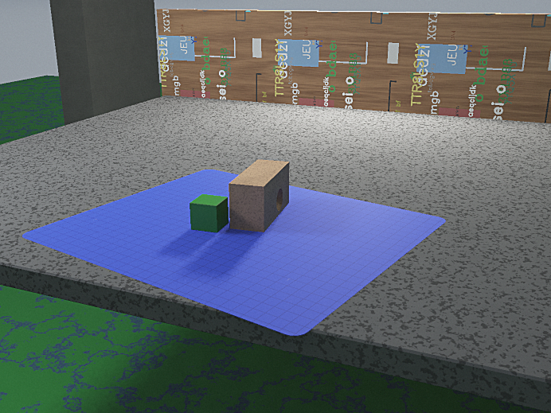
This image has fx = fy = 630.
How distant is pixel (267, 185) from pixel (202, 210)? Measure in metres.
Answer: 0.09
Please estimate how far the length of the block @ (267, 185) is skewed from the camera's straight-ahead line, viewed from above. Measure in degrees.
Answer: 17
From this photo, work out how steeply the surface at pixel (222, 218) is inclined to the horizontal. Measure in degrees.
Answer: 90
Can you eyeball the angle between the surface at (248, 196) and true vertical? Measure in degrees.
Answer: 0
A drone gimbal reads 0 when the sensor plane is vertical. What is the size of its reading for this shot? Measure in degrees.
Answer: 20
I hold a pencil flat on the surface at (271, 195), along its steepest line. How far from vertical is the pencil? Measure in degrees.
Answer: 0
